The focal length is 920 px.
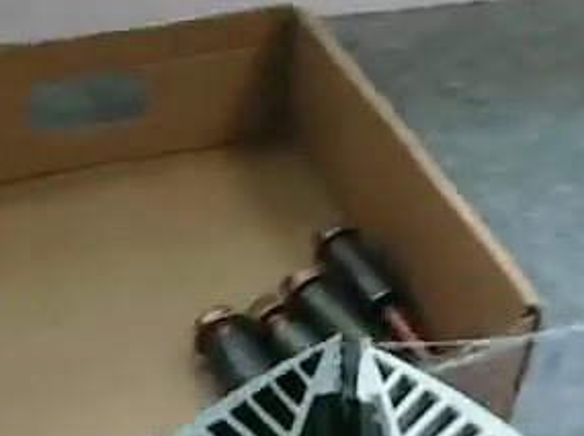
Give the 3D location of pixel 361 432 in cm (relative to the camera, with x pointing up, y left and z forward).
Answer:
(-2.8, -0.9, 11.8)

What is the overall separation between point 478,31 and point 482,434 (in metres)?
0.41

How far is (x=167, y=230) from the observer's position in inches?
14.24

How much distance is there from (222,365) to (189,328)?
3.3 centimetres

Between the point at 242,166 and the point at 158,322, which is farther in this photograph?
the point at 242,166

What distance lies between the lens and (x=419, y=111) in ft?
1.40

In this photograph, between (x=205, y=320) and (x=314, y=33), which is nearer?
(x=205, y=320)

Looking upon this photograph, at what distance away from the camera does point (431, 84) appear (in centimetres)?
44.4

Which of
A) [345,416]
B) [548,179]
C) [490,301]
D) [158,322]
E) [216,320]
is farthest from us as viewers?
[548,179]

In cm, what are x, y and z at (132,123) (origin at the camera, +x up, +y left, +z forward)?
(3.7, 6.2, 37.3)

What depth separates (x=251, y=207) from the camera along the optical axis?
1.214 ft

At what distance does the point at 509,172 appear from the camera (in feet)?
1.30

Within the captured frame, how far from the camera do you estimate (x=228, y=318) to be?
1.006 feet

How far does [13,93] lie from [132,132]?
0.05m

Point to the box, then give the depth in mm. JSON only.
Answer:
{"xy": [392, 166], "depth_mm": 311}

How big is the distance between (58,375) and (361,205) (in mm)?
120

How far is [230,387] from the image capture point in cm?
29.6

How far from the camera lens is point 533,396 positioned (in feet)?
1.02
